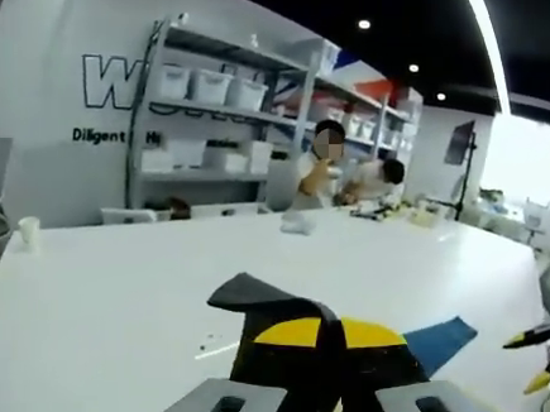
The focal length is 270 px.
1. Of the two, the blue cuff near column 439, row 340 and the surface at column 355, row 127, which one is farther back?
The surface at column 355, row 127.
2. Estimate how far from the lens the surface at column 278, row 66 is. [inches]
Approximately 98.3 inches.
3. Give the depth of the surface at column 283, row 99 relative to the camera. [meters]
Approximately 3.045 meters.
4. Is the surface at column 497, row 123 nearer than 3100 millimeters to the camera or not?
No.
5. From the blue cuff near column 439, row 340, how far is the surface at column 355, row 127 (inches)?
Approximately 123.8 inches.
